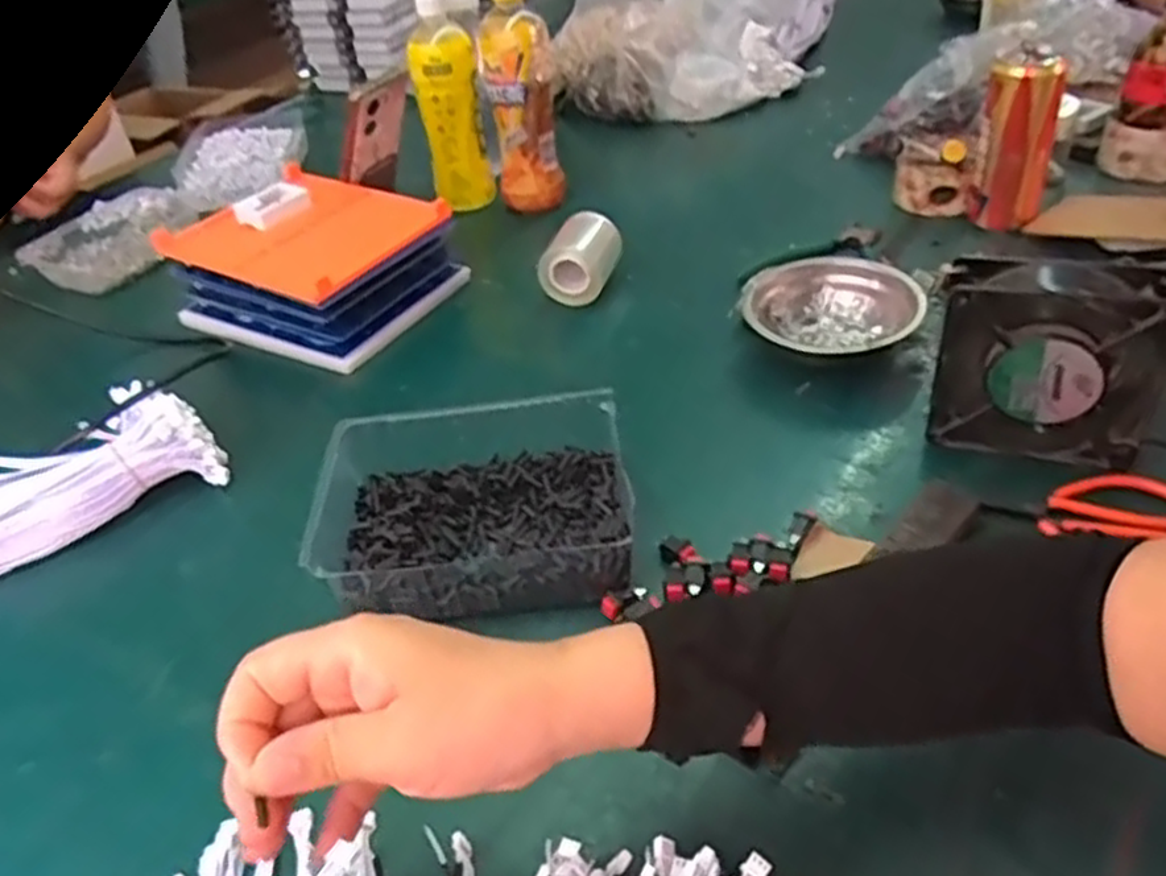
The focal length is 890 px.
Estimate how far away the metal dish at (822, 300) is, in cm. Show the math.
Endpoints: (738, 305), (927, 305)
True span ~ 14.5 cm
Span in pixels = 927 - 738 = 189 px
Depth = focal length * true span / span in pixels = 890 * 14.5 / 189 = 68.3 cm
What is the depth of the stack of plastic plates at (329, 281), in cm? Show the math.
Endpoints: (151, 232), (445, 300)
True span ~ 26.7 cm
Span in pixels = sqrt((445 - 151)**2 + (300 - 232)**2) = 302 px
Depth = focal length * true span / span in pixels = 890 * 26.7 / 302 = 78.7 cm
